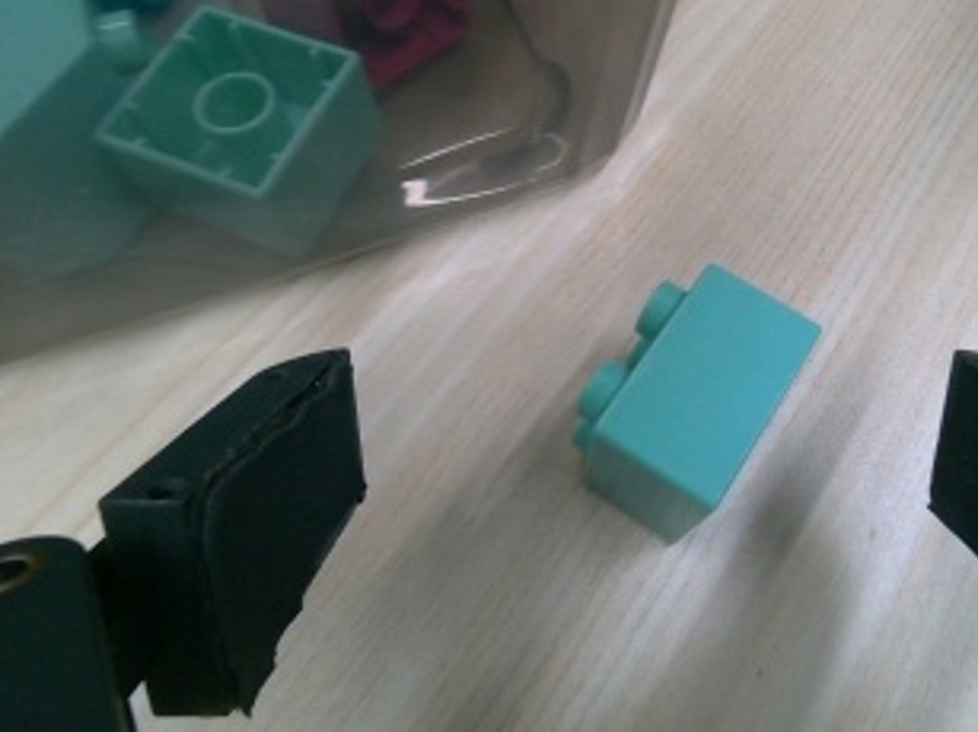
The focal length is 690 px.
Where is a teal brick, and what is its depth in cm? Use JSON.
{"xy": [696, 399], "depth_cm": 9.4}
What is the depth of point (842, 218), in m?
0.145
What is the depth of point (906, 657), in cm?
11.1
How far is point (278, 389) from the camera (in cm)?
8.1
